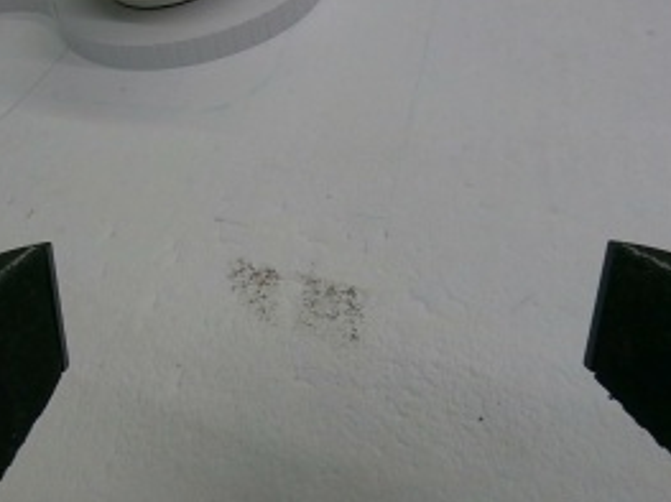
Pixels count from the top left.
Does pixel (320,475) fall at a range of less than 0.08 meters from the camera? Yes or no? No.
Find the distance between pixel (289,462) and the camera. 0.158 meters.
